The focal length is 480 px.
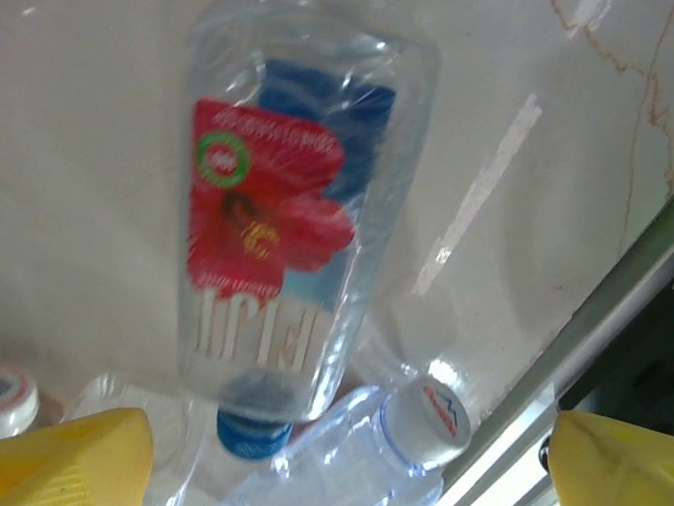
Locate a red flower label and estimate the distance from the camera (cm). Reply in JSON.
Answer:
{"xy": [281, 240], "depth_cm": 11.6}

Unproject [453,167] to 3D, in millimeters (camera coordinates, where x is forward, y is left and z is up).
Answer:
(158, -39, 28)

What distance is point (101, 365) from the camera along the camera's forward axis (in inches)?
8.82

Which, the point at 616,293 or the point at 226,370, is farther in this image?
the point at 616,293

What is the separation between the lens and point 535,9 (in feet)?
0.43

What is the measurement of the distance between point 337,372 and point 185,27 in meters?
0.11

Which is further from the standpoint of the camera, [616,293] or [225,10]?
[616,293]

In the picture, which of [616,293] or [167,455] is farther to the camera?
[167,455]

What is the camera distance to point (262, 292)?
0.413 ft

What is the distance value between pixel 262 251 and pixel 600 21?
0.11 m

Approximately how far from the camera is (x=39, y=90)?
6.12 inches

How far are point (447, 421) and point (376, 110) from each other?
0.12m

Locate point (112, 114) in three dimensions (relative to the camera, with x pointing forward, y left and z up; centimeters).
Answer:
(15.8, 7.3, 4.5)

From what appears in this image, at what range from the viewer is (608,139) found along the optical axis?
0.15 meters

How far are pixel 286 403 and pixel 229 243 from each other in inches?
2.31

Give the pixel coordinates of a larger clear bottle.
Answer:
(433, 416)

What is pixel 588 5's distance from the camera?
130 millimetres

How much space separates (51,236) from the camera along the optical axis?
186 mm

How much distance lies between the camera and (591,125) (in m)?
0.15
